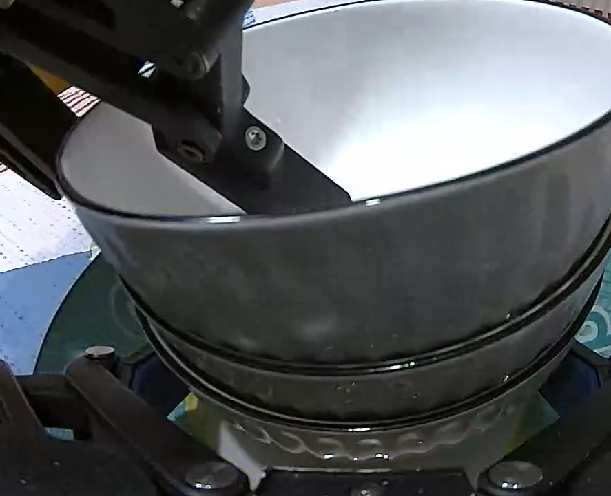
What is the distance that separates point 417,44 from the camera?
0.152 metres

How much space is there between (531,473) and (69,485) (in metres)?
0.057

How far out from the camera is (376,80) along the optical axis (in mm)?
161

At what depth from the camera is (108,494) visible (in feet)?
0.177

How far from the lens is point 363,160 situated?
0.165 m

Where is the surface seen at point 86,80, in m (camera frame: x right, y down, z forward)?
(-0.050, -0.036, 0.105)

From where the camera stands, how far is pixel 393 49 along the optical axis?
6.15 inches

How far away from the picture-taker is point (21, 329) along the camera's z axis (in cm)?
23.0

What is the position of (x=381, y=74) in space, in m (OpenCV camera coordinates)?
(0.024, -0.056, 0.160)

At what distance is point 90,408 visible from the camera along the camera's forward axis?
76mm

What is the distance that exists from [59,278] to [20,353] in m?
0.050

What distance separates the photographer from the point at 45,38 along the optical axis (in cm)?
9.8

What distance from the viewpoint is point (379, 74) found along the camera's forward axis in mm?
160

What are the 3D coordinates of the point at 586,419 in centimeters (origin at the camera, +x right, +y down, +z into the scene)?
(4.0, 2.6, 6.4)
